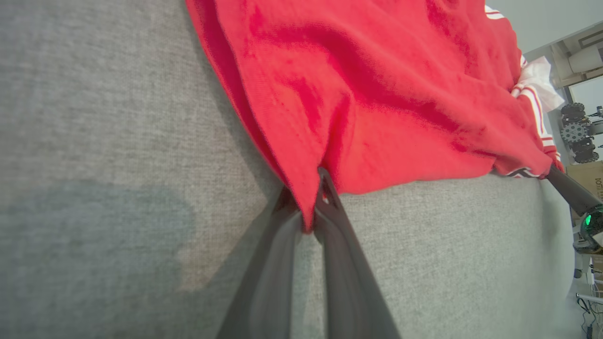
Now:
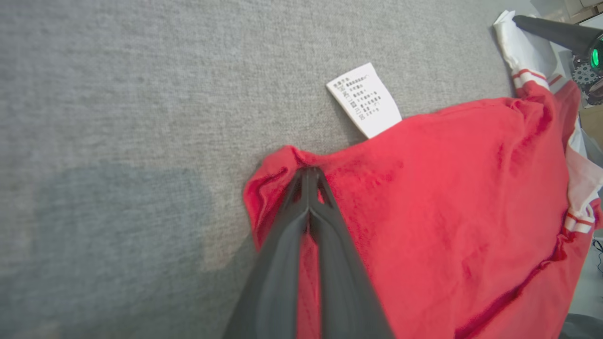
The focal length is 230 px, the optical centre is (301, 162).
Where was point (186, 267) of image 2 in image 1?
[133, 163]
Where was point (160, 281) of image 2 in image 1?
[101, 170]
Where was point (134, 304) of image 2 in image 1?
[67, 185]
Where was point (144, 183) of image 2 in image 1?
[111, 73]
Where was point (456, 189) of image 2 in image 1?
[430, 176]
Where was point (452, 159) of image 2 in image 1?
[427, 148]
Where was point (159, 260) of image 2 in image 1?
[106, 148]
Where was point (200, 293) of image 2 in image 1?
[141, 195]
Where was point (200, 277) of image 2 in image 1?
[145, 179]
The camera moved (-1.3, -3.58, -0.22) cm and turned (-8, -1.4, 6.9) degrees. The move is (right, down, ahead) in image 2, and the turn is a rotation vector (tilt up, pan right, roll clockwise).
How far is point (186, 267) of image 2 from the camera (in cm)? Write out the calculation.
Same point in image 1: (133, 163)
Lens distortion: small
Corrected for the turn = (133, 163) rotated by (8, 1.4, -6.9) degrees = (140, 151)
Shift in y = 151 - 267 = -116 px
Pixels from centre = 151 - 162 = -11 px
Depth = (focal length · move down - pixels from centre · move ahead) / shift = (230 · (-3.58) - (-11) · (-0.22)) / (-116) = (-823.4 - 2.42) / (-116) = -825.82 / (-116) = 7.1 cm
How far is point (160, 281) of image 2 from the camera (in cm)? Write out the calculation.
Same point in image 1: (101, 170)
Lens distortion: too large to triangulate
Depth by eye ≈ 6.7 cm
